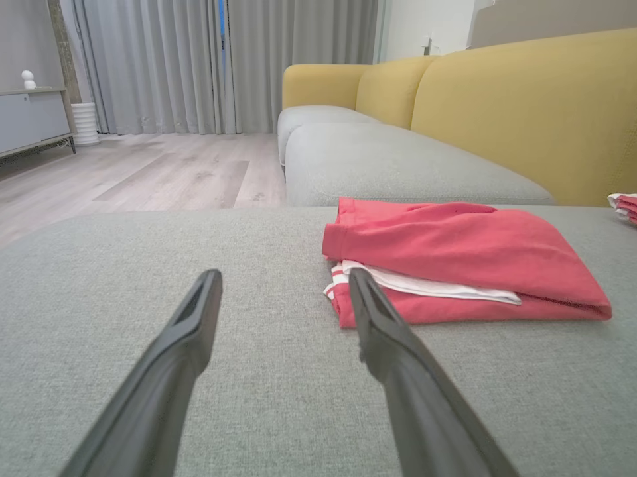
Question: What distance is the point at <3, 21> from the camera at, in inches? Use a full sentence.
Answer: From the viewpoint of this photo, the point at <3, 21> is 81.0 inches away.

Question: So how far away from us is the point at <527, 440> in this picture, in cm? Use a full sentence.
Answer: Measured from the camera, the point at <527, 440> is 17.8 centimetres away.

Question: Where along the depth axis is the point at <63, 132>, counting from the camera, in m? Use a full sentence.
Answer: The distance between the lens and the point at <63, 132> is 2.317 metres.

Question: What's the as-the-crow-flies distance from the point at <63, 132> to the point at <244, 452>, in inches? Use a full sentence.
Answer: The 3D distance between the point at <63, 132> and the point at <244, 452> comes to 120.3 inches.

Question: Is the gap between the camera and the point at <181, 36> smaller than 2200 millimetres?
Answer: No.

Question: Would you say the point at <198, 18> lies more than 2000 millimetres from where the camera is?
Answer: Yes.

